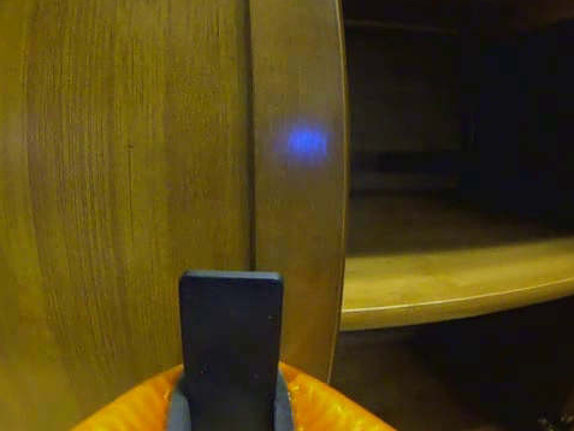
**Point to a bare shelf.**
<483, 265>

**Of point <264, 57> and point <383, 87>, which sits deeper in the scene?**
point <383, 87>

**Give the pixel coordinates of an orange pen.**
Not visible.

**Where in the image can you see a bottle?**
Not in the image.

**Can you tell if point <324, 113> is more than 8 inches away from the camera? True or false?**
False.

